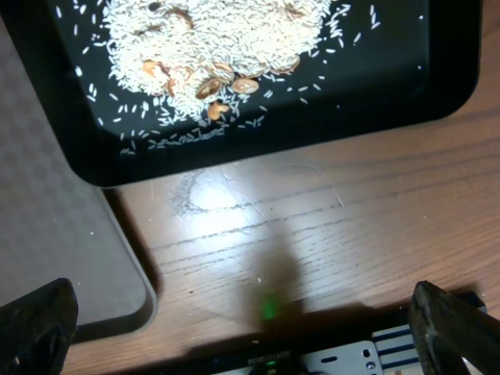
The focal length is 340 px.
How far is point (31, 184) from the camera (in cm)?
28.7
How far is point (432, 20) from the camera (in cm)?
22.2
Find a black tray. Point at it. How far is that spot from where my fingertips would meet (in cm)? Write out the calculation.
Where the fingertips would meet: at (237, 310), depth ~ 9.5 cm
Black tray: at (429, 83), depth ~ 23.8 cm
Ahead = object depth - fingertip depth = 23.8 - 9.5 = 14.3 cm
Right of the fingertips ~ 13.6 cm
Down from the fingertips ~ -10.7 cm
Straight-line distance = sqrt(ahead**2 + right**2 + down**2) = sqrt(14.3**2 + 13.6**2 + (-10.7)**2) = 22.4 cm
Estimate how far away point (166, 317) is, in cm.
34.7
